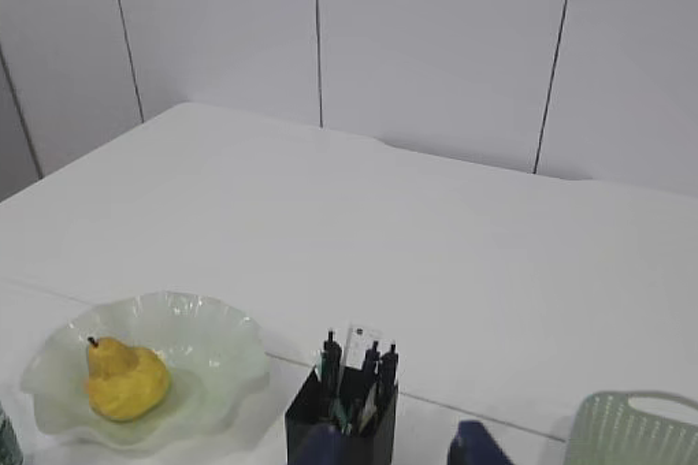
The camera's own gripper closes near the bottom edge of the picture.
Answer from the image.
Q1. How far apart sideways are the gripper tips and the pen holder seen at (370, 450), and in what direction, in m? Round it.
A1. Left: 0.01 meters.

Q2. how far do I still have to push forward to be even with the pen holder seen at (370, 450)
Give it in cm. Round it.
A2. 33 centimeters.

